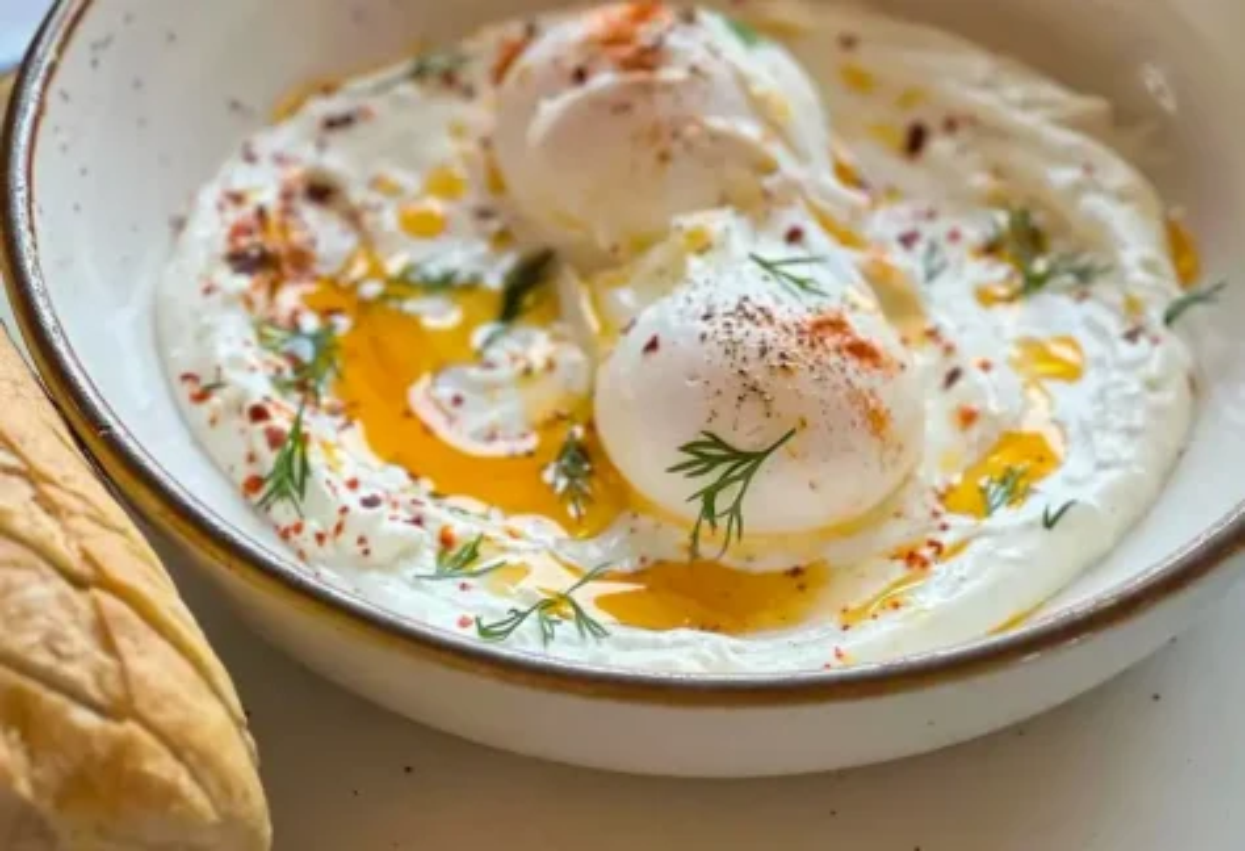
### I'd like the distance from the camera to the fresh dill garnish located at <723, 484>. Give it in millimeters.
444 millimeters

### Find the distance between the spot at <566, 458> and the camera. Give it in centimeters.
46.8 centimeters

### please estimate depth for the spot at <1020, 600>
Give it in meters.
0.440 meters

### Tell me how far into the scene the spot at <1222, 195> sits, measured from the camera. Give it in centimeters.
51.0 centimeters

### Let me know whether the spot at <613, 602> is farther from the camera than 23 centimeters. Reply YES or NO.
YES

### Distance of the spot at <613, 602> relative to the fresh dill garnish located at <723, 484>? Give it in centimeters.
2.6 centimeters

